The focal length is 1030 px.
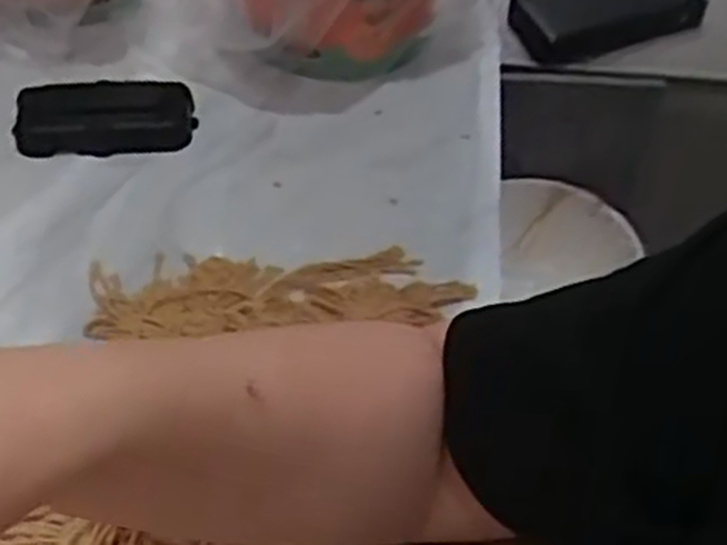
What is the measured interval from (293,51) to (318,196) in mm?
106

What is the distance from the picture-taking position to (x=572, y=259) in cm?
87.6

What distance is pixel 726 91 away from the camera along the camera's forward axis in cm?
83.5

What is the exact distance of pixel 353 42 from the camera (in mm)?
658

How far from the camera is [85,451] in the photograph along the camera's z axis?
9.89 inches

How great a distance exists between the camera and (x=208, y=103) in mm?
664

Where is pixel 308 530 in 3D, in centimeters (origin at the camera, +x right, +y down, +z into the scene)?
(-2.0, 9.2, 36.8)

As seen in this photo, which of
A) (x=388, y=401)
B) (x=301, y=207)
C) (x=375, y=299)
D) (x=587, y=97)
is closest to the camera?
(x=388, y=401)

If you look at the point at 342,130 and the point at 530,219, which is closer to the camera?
the point at 342,130

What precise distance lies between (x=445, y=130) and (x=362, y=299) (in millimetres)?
158

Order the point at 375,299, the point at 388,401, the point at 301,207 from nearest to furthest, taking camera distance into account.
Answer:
the point at 388,401 → the point at 375,299 → the point at 301,207

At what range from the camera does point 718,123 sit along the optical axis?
841 mm

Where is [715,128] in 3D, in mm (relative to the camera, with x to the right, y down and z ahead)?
(286, -117, 842)

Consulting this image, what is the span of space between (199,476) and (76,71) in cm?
45.2

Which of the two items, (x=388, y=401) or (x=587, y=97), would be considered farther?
(x=587, y=97)

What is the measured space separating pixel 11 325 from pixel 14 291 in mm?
19

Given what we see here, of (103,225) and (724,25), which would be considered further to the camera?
(724,25)

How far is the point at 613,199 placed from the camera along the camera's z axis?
87.8 centimetres

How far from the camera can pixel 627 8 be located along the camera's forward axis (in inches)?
33.36

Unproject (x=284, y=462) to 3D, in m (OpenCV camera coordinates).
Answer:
(-0.025, 0.060, 0.323)

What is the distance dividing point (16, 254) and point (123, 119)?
0.356ft

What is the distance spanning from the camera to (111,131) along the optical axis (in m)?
0.63

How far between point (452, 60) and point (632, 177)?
23.5 cm
